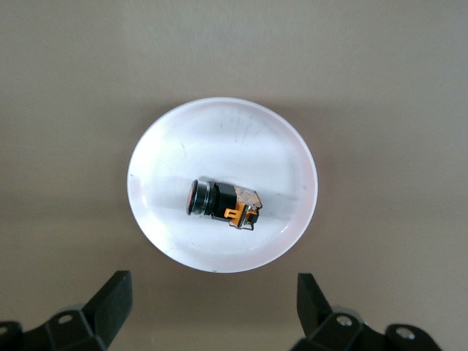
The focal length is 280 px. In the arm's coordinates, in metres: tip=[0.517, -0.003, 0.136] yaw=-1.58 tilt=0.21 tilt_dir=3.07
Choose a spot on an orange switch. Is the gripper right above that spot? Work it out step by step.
Orange switch: pixel (221, 202)
Where the gripper would land: (224, 206)
Offset right in the image ≈ -0.002 m
Offset up in the image ≈ 0.004 m
Image right, in the arm's axes = (cos(yaw), sin(yaw)) = (cos(-1.58), sin(-1.58)) = (-0.009, -1.000)
Image up, in the arm's axes = (-sin(yaw), cos(yaw)) = (1.000, -0.009)
Move = offset right * image right + offset up * image up = -0.002 * (-0.009, -1.000) + 0.004 * (1.000, -0.009) = (0.004, 0.002) m
Goal = tip + move = (0.517, -0.003) + (0.004, 0.002) = (0.521, -0.001) m
Distance to move = sqrt(0.004^2 + 0.002^2) = 0.004 m
Lined up (within 0.02 m)? 0.004 < 0.02, so yes
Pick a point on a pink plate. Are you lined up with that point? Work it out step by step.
Pink plate: pixel (285, 153)
Where the gripper would land: (224, 206)
Offset right in the image ≈ 0.060 m
Offset up in the image ≈ 0.042 m
Image right, in the arm's axes = (cos(yaw), sin(yaw)) = (cos(-1.58), sin(-1.58)) = (-0.009, -1.000)
Image up, in the arm's axes = (-sin(yaw), cos(yaw)) = (1.000, -0.009)
Move = offset right * image right + offset up * image up = 0.060 * (-0.009, -1.000) + 0.042 * (1.000, -0.009) = (0.041, -0.060) m
Goal = tip + move = (0.517, -0.003) + (0.041, -0.060) = (0.558, -0.063) m
Distance to move = sqrt(0.041^2 + (-0.060)^2) = 0.073 m
Lined up (within 0.02 m)? 0.073 >= 0.02, so no
